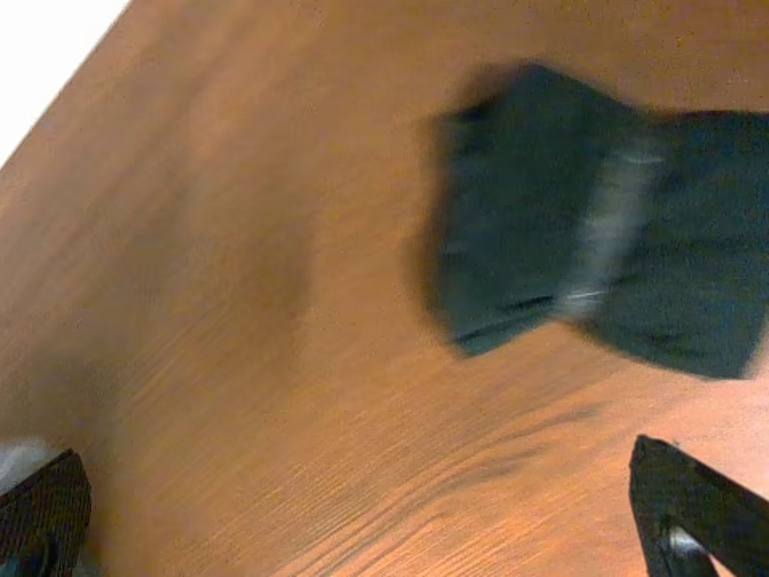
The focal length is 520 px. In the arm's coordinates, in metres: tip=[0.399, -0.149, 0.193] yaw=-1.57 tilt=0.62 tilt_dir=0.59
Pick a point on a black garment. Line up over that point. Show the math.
Black garment: at (680, 313)
Spot straight below the gripper: (475, 377)
Gap right in the picture ~ 0.094 m
Gap up in the picture ~ 0.035 m
Picture right, in the arm's axes = (cos(yaw), sin(yaw)) = (cos(-1.57), sin(-1.57)) = (0.001, -1.000)
Picture up, in the arm's axes = (-sin(yaw), cos(yaw)) = (1.000, 0.001)
Move = gap right * picture right + gap up * picture up = 0.094 * (0.001, -1.000) + 0.035 * (1.000, 0.001) = (0.035, -0.094) m
New position = tip + move = (0.399, -0.149) + (0.035, -0.094) = (0.434, -0.243) m
Distance to move = sqrt(0.035**2 + (-0.094)**2) = 0.100 m
Lined up before moving (within 0.02 m)? 0.100 >= 0.02, so no
